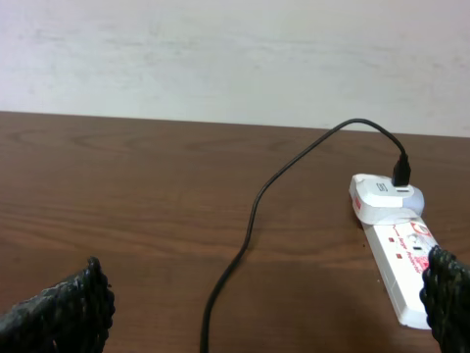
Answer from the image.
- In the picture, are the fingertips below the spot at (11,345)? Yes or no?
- no
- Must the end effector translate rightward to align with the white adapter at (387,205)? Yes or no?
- yes
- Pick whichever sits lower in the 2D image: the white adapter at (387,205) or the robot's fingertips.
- the robot's fingertips
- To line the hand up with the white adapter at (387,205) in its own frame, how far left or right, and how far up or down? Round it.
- 13 cm right, then 10 cm down
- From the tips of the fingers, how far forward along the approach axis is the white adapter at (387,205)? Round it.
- 22 cm
